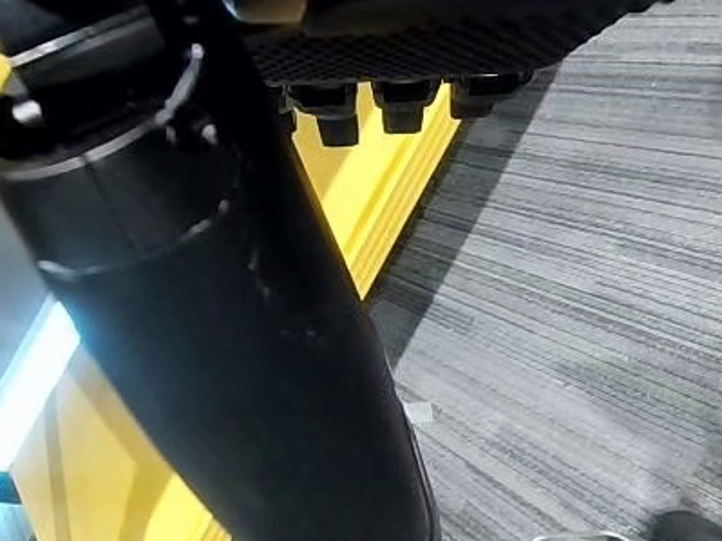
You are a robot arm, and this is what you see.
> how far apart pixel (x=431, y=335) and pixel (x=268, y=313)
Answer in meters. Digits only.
0.68
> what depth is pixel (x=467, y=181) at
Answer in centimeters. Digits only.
79
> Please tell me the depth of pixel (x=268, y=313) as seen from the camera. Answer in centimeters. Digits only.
7
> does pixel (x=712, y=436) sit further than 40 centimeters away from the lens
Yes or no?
yes
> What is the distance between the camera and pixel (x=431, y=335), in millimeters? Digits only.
735
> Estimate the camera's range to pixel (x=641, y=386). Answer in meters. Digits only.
0.57
